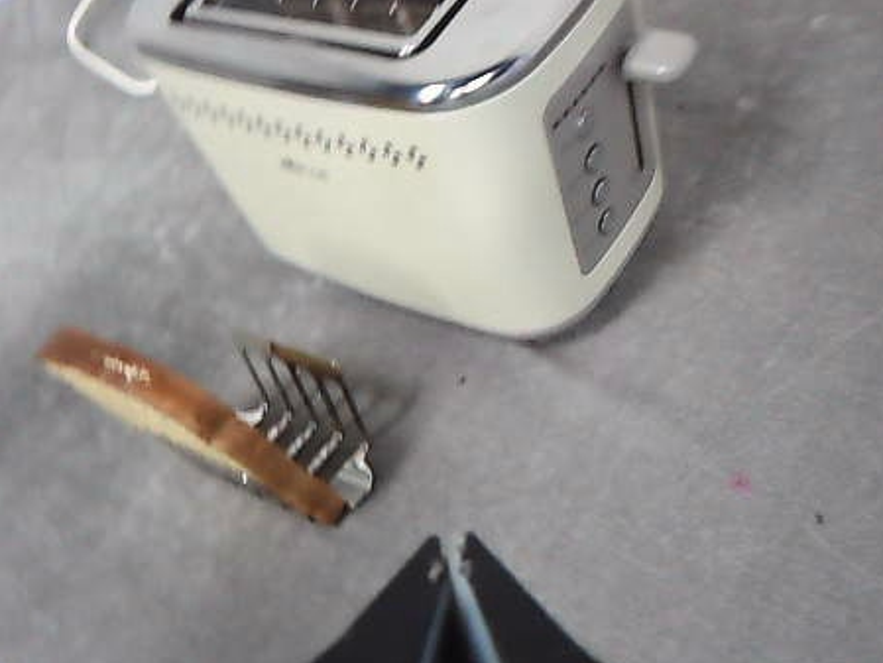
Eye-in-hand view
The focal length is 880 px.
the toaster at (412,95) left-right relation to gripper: Left.
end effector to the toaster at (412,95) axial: 27.2 centimetres.
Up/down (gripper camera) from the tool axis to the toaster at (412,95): Up.
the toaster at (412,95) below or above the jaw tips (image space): Above.
